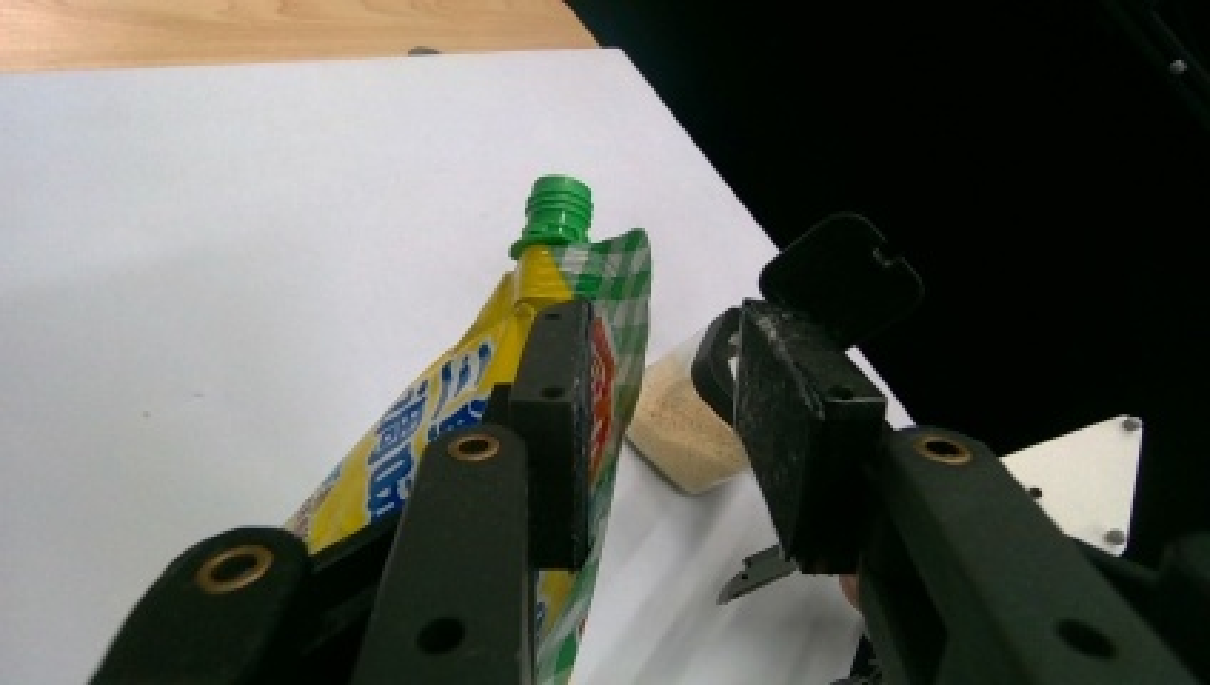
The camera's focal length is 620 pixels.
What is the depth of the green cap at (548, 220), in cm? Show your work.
Actual span: about 1.5 cm
Edges: (526, 212), (585, 233)
Span in pixels = sqrt((585 - 526)^2 + (233 - 212)^2) = 63 px
Distance = focal length * actual span / span in pixels = 620 * 1.5 / 63 = 14.8 cm
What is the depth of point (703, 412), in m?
0.338
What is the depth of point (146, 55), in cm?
32.0
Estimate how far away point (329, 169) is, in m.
0.334
